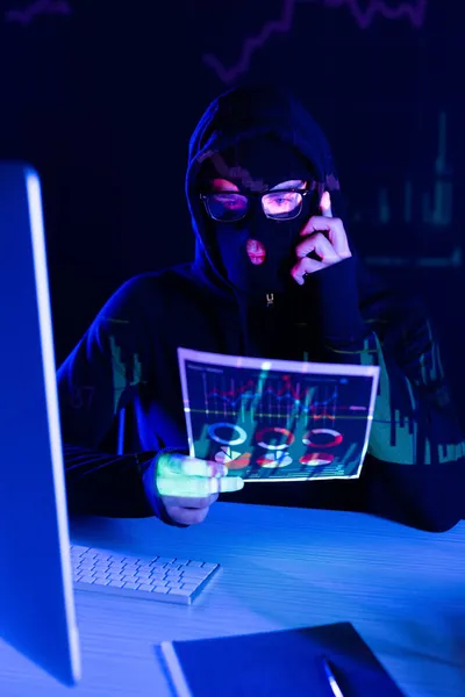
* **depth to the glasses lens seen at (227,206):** 156.2 centimetres.
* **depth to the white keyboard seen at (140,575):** 123.1 centimetres.
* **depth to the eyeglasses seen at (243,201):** 155.2 centimetres.
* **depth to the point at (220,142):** 153.1 centimetres.
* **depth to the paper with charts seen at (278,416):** 156.1 centimetres.
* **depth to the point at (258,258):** 156.5 centimetres.
